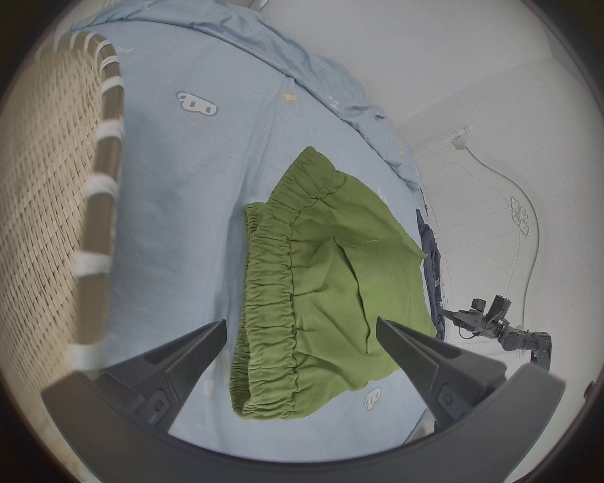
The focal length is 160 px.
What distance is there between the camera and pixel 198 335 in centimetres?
6.4

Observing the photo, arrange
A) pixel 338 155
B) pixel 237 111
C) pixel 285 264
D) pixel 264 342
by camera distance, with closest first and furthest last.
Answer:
pixel 264 342
pixel 285 264
pixel 237 111
pixel 338 155

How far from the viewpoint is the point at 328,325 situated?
0.353 feet

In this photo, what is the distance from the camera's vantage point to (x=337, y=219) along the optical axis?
0.13m

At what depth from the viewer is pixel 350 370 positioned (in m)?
0.10

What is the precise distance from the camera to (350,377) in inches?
3.99

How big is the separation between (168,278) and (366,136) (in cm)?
57.8

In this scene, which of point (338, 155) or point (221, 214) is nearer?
point (221, 214)

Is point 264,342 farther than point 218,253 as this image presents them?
No

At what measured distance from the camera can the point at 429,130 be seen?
3.198 feet

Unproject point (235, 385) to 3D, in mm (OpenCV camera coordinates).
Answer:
(-47, 101, 87)

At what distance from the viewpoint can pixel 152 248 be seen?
8.5 centimetres

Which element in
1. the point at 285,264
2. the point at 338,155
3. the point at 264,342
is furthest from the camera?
the point at 338,155

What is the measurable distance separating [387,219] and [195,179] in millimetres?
174

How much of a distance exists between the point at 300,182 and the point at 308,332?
97mm

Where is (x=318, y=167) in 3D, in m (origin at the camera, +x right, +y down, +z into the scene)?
(0.011, -0.047, 0.097)

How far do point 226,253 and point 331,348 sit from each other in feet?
0.34

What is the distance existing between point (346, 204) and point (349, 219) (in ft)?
0.06

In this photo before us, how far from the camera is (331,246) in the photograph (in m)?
0.14

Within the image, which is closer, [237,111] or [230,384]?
[230,384]

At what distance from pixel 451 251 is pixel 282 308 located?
109.1 centimetres

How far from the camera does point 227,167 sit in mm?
138

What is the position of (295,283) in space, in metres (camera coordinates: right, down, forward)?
(-0.004, 0.028, 0.109)
